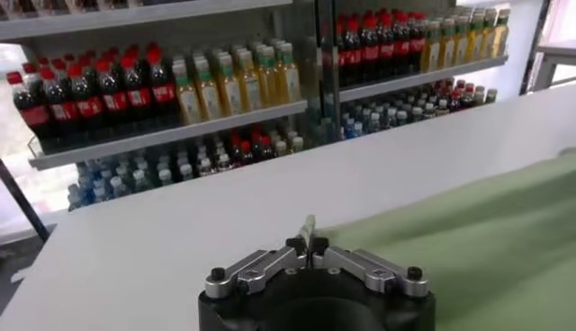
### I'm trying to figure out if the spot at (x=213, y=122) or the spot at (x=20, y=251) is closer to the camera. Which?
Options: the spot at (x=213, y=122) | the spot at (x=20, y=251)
the spot at (x=213, y=122)

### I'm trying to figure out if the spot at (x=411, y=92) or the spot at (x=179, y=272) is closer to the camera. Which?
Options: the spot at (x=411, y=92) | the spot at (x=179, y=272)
the spot at (x=179, y=272)

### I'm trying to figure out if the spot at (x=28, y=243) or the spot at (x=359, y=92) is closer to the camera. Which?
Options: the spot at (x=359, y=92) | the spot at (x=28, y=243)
the spot at (x=359, y=92)

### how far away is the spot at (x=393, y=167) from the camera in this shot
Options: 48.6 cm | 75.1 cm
48.6 cm

